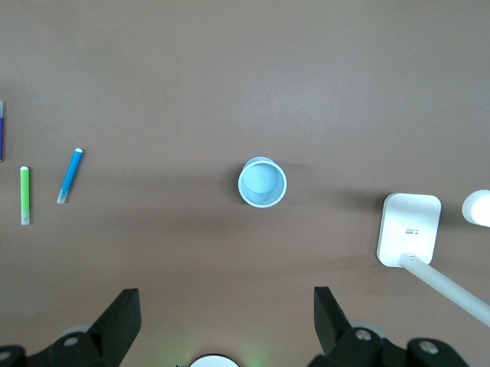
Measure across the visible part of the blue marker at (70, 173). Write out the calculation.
Physical size: about 13.7 cm
Edge pixels: (60, 204), (80, 148)
Size in pixels = sqrt((80 - 60)^2 + (204 - 148)^2) = 59 px
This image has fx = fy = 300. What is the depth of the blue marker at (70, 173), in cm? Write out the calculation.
Distance from the camera = focal length * physical size / size in pixels = 300 * 13.7 / 59 = 69.7 cm
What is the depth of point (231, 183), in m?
0.653
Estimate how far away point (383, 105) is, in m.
0.620
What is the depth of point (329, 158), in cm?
64.0
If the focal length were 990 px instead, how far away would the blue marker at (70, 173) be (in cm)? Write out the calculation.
Distance from the camera = focal length * physical size / size in pixels = 990 * 13.7 / 59 = 229.9 cm
